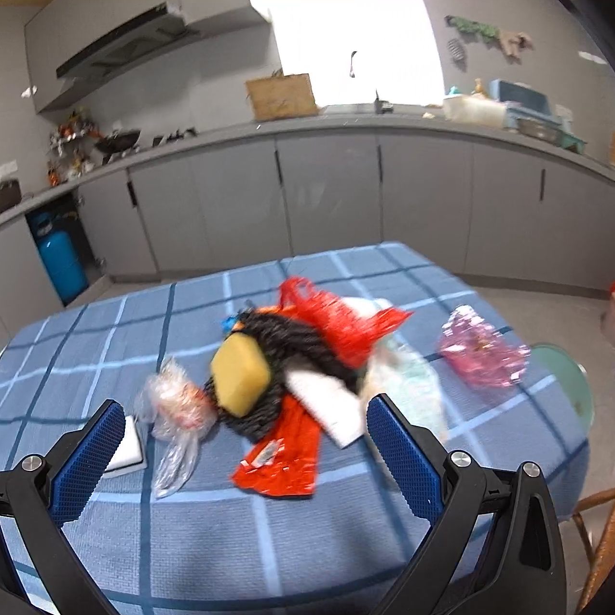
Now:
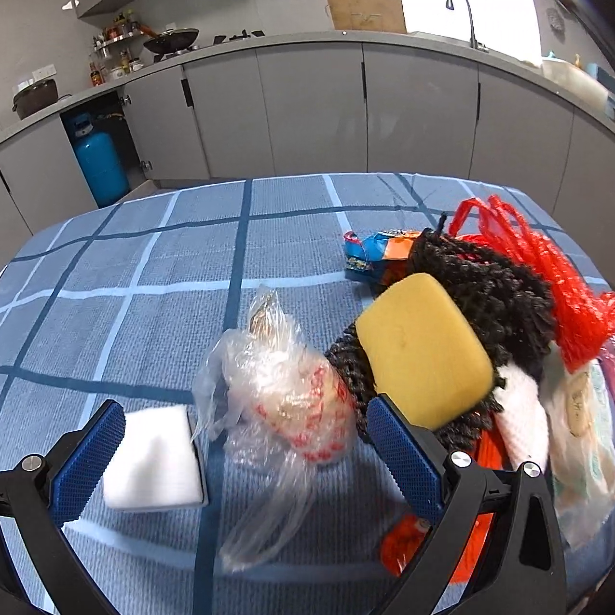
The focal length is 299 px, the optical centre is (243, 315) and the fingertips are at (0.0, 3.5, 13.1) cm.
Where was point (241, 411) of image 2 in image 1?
[157, 411]
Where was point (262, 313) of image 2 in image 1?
[166, 366]
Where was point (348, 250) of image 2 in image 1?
[224, 327]
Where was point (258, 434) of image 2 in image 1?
[165, 421]
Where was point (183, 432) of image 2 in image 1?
[131, 427]
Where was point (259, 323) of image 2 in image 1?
[165, 371]
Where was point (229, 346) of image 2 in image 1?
[149, 382]
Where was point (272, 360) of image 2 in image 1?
[168, 385]
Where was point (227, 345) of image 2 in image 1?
[148, 382]
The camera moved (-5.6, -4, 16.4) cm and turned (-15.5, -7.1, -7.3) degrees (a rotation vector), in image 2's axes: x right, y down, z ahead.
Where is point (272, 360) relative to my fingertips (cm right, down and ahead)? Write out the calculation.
Same point in image 1: (168, 385)
Lens distortion: too large to triangulate
Depth ≈ 14.2 cm
Right of the camera = (x − centre x) × depth ÷ focal length = (272 − 243) × 14.2 ÷ 299 = 1.4 cm
Down from the camera = (y − centre y) × depth ÷ focal length = (360 − 315) × 14.2 ÷ 299 = 2.1 cm
From the fingertips = (right, down, depth) − fingertips = (1.4, 2.1, 14.2) − (0.0, 3.5, 13.1) = (1.4, -1.4, 1.1) cm
Between the fingers? maybe
